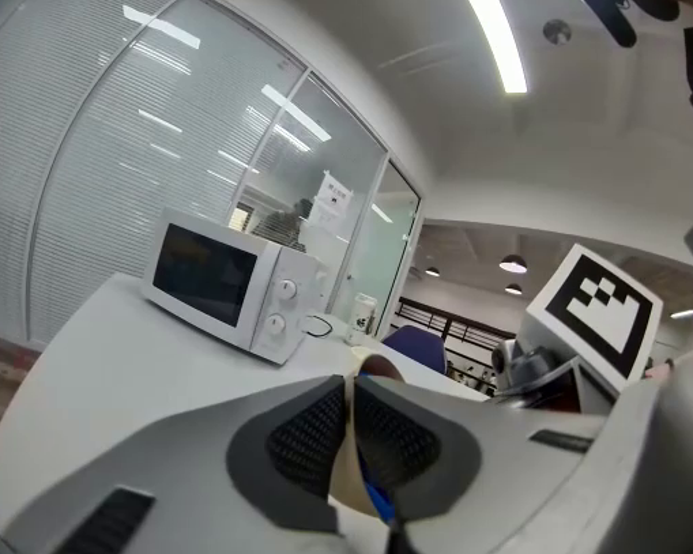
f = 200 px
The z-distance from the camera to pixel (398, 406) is 7.4 cm.
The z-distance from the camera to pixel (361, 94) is 154.7 cm.
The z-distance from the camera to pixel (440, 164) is 281.9 cm.
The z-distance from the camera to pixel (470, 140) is 245.9 cm.
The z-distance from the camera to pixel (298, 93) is 119.3 cm.
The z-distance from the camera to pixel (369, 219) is 217.1 cm.
